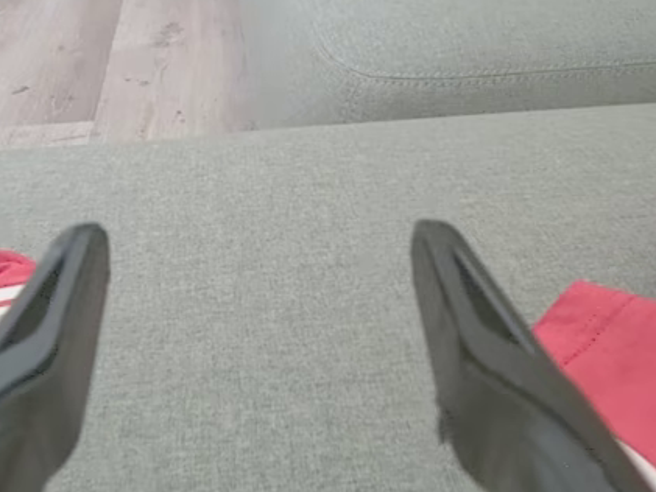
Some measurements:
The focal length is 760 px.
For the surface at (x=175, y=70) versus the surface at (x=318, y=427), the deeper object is the surface at (x=175, y=70).
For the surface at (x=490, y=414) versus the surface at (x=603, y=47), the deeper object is the surface at (x=603, y=47).
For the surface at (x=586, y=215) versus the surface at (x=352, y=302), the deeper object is the surface at (x=586, y=215).
